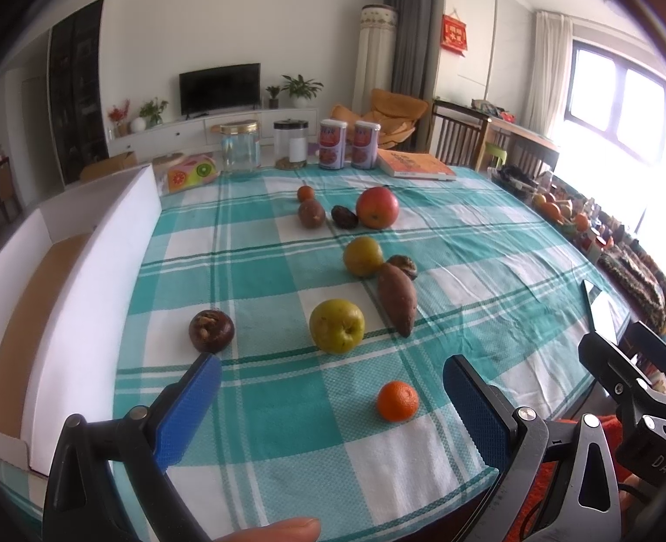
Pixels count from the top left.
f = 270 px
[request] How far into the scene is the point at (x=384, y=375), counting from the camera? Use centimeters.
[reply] The point at (x=384, y=375) sits about 23.0 centimeters away.
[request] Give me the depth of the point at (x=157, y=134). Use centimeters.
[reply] Approximately 206.6 centimeters.
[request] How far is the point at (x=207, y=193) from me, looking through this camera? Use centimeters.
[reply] Depth: 49.8 centimeters.
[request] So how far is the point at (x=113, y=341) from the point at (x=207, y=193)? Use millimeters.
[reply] About 379 millimeters, straight-line.
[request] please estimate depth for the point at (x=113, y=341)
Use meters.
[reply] Roughly 0.201 meters.
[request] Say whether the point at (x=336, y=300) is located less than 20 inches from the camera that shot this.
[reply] Yes
